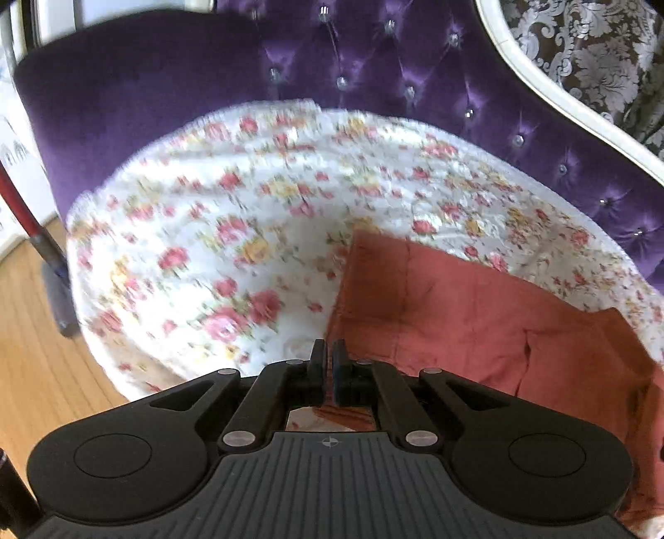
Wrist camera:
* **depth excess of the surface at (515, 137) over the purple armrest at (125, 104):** 14.8 cm
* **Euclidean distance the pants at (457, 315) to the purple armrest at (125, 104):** 40.1 cm
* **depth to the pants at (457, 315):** 21.5 cm
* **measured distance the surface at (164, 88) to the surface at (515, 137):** 52.1 cm
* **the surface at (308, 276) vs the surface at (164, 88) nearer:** the surface at (308, 276)
